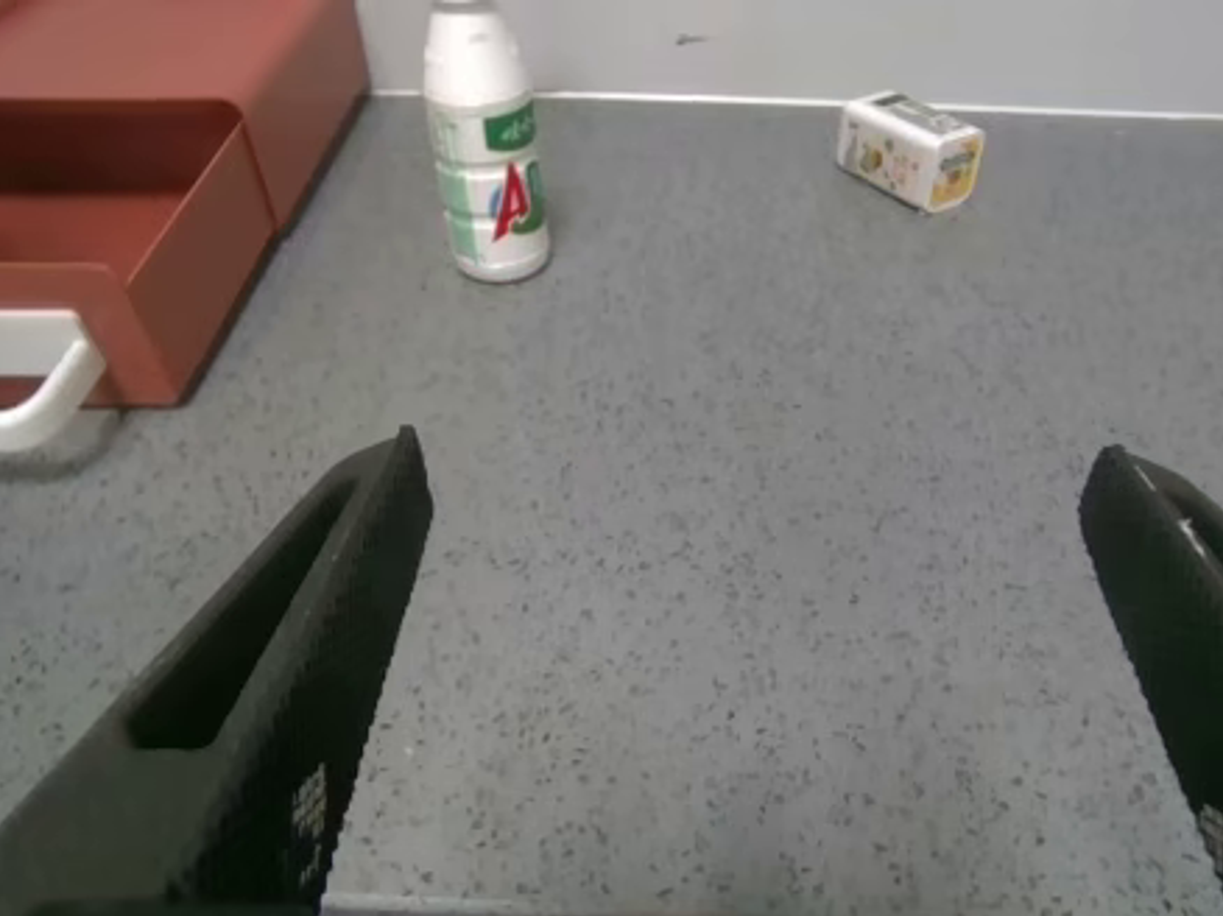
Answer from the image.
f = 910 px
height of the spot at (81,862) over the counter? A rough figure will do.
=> 193 mm.
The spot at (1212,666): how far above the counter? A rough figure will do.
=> 182 mm.
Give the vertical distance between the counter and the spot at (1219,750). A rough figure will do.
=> 177 mm.
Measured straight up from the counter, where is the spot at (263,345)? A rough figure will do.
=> 0 mm.
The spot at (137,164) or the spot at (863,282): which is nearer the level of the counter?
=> The spot at (863,282).
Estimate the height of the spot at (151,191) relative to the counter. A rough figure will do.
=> 17 mm.
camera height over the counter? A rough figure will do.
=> 254 mm.
